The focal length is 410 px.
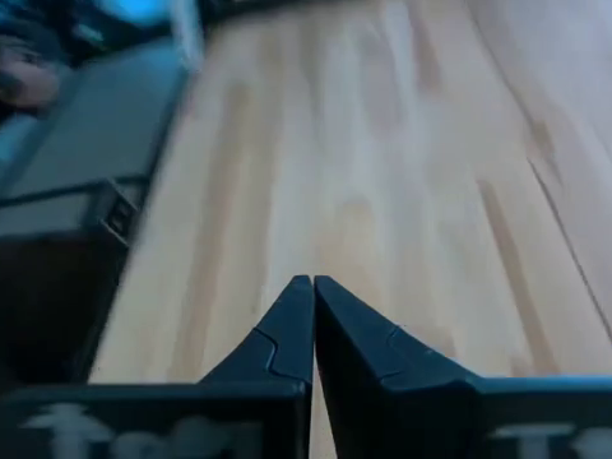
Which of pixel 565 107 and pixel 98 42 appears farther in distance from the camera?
pixel 98 42

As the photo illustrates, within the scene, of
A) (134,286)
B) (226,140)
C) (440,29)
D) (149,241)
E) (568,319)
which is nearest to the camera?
(568,319)

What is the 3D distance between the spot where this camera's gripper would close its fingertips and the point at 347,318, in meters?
0.030

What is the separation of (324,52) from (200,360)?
409mm

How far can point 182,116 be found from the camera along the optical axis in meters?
0.523

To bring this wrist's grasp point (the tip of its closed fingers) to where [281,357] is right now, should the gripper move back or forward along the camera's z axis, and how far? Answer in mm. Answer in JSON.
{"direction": "back", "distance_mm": 45}

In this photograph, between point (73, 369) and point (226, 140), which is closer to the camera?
point (73, 369)

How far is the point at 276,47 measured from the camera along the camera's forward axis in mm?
572

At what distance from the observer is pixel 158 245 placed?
0.394 meters

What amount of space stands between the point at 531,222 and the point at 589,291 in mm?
62

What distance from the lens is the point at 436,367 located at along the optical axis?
0.208 feet

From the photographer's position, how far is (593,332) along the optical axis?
263 mm

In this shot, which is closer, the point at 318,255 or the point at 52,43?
the point at 318,255

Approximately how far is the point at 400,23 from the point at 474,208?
31.2 cm

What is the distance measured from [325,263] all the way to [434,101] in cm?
21.2

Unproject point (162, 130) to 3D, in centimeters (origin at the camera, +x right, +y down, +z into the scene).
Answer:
(-18.2, -12.5, 51.4)

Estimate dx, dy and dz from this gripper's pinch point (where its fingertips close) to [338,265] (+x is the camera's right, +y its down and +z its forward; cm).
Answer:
(2.2, 1.1, 22.4)

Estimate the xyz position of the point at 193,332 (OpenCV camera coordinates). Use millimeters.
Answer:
(-91, 82, 327)

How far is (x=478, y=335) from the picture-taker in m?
0.277

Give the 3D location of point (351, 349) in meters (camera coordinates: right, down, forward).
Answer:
(0.008, 0.021, 0.073)

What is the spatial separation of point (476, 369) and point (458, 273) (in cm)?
6.9

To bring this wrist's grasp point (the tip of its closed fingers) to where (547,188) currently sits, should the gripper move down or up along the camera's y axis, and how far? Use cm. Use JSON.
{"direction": "up", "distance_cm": 5.0}

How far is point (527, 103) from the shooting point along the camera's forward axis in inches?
15.49

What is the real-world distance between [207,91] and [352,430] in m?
0.542

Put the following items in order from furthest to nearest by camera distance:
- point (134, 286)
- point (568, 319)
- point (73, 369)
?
point (134, 286), point (73, 369), point (568, 319)

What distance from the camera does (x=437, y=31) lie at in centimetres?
50.1

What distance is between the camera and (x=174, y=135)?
1.643 ft
